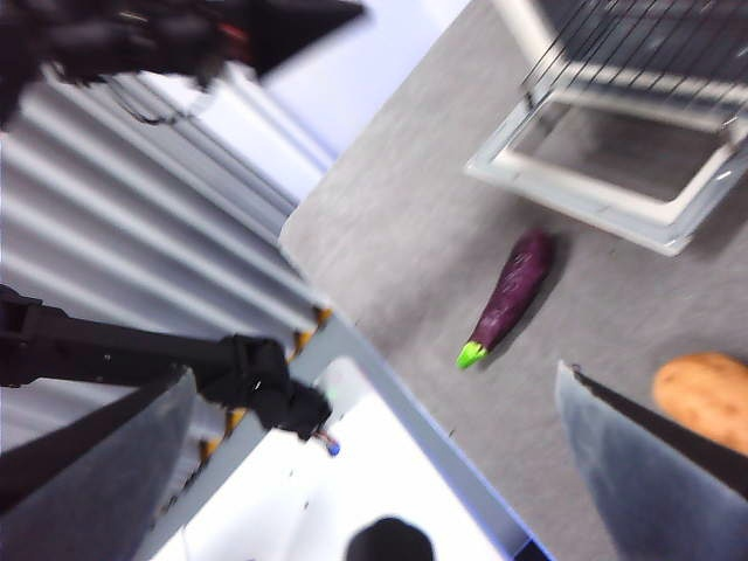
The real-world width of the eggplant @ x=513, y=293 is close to 3.9 centimeters.
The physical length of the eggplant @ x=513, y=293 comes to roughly 14.9 centimeters.
